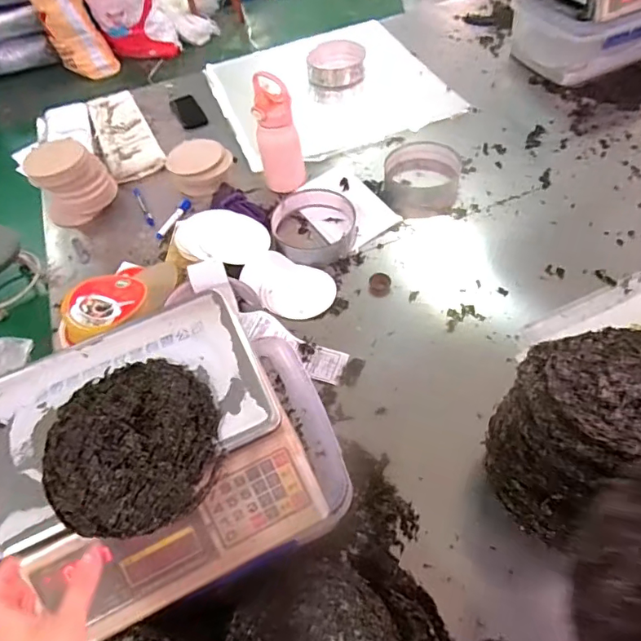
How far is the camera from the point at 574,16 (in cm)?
127.3

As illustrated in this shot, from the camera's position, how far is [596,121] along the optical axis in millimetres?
1275

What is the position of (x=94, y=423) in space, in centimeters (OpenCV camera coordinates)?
(-24.0, 10.9, 53.1)

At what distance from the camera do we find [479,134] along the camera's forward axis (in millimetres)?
1267

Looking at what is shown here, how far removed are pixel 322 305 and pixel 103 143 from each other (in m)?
0.79

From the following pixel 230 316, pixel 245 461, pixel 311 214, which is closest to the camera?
pixel 245 461

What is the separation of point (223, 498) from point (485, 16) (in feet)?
5.68

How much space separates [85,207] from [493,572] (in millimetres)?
1065

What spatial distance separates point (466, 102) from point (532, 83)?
214mm

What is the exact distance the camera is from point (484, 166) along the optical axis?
1.19 m

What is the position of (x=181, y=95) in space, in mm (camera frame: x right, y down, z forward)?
(-405, -654, 1460)

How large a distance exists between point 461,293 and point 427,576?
505 mm

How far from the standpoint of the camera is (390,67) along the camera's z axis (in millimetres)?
1471

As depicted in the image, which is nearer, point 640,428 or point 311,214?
point 640,428

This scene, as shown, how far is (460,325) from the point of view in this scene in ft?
3.05

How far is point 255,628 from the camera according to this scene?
0.57 metres

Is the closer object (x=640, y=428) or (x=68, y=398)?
(x=640, y=428)

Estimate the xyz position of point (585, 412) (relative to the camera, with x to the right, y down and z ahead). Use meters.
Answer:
(0.269, 0.093, 0.509)

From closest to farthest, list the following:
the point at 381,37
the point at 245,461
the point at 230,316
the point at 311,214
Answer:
the point at 245,461 → the point at 230,316 → the point at 311,214 → the point at 381,37

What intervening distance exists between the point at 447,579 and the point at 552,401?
0.33 m

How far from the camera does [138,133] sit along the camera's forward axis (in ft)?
4.38

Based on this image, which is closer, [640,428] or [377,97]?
[640,428]

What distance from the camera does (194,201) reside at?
118.4cm
